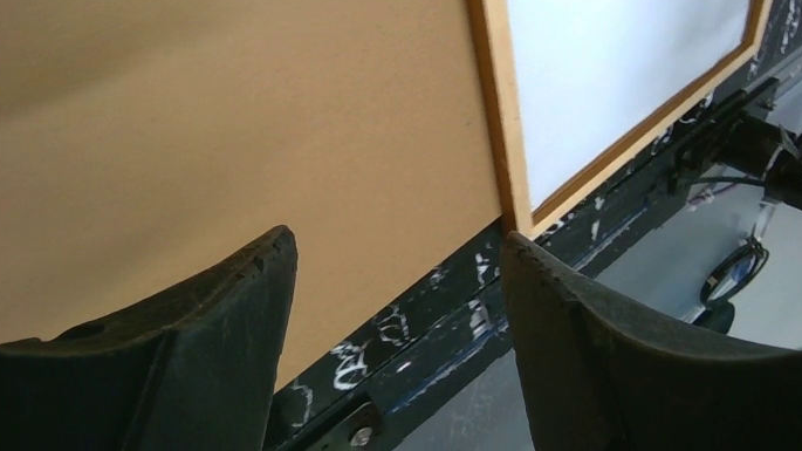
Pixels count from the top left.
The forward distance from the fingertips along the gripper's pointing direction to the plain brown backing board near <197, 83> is 84mm.
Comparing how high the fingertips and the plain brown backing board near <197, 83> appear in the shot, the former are lower.
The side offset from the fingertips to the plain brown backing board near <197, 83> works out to 85mm left.
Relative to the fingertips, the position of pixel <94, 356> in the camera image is lower.
